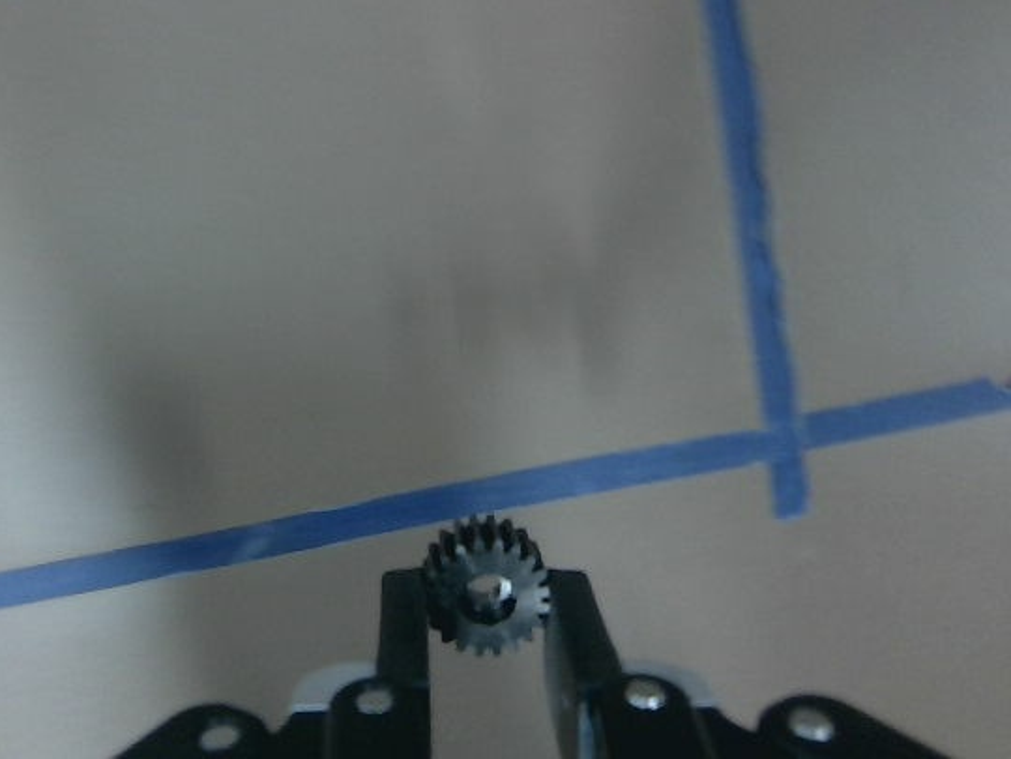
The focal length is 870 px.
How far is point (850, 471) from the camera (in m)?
0.23
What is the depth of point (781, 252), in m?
0.21
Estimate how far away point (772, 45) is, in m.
0.20
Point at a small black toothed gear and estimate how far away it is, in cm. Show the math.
Pixel: (483, 570)
Opposite edges: (480, 521), (493, 651)
Size in pixels = √((493 − 480)² + (651 − 521)²) = 131 px
True size ≈ 2.3 cm
Depth = focal length × true size / size in pixels = 870 × 2.3 / 131 = 15.3 cm
